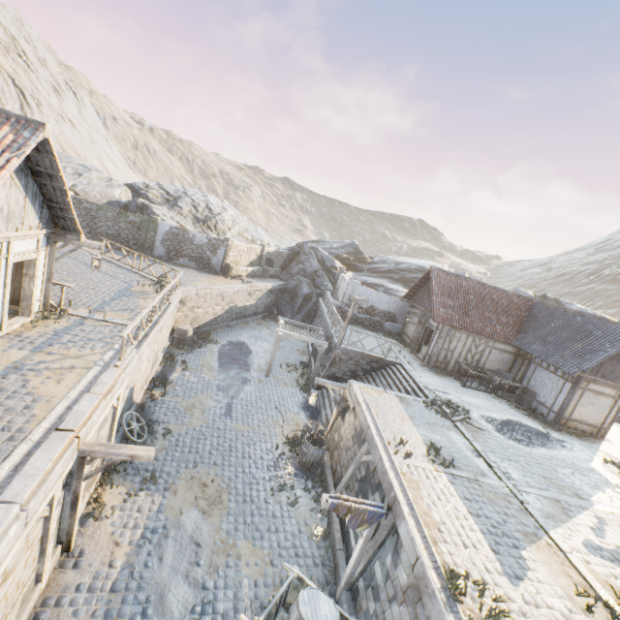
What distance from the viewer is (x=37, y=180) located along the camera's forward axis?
8750 mm

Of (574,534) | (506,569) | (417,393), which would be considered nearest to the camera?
(506,569)

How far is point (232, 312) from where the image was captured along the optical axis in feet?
82.9

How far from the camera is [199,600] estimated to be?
729 cm

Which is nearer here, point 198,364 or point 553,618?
point 553,618

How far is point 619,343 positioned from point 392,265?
2541 centimetres

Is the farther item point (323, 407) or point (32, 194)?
point (323, 407)

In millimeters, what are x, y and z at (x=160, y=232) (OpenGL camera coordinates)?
(-12304, 6411, -25484)

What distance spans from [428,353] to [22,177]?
20185 mm

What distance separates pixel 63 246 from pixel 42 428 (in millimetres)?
7074

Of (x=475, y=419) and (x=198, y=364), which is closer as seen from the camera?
(x=475, y=419)

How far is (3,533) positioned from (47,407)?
3137mm

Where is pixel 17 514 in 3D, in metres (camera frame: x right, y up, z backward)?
(-4.59, -3.22, -4.87)

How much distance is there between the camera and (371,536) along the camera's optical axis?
7.72 meters

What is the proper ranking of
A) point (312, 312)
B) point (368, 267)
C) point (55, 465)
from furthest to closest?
point (368, 267) > point (312, 312) > point (55, 465)

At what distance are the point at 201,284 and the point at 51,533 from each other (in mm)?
17208

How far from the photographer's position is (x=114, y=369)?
9.04 meters

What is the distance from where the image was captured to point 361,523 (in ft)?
24.6

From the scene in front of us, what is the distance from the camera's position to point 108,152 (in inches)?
2825

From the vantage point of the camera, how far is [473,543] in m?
7.09

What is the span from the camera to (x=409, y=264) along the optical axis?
39.6 metres

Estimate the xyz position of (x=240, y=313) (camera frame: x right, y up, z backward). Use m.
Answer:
(-5.91, -0.29, -26.47)

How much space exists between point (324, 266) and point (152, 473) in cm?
2685
